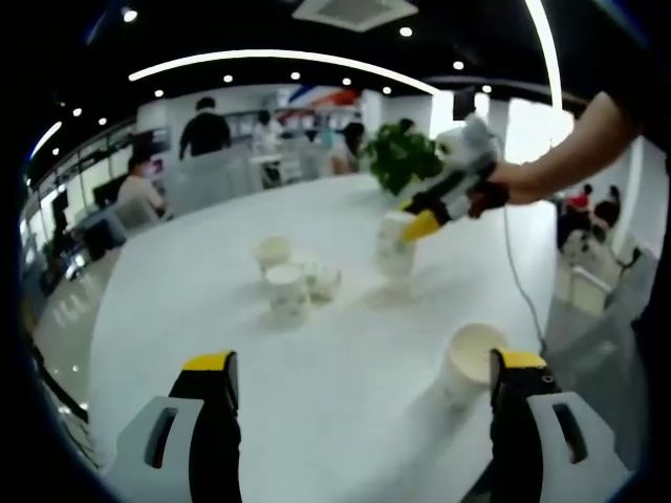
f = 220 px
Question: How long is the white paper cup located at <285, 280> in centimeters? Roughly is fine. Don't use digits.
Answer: Nine centimetres

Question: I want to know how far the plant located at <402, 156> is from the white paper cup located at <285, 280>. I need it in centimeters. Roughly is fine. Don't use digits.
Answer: Fifty-four centimetres

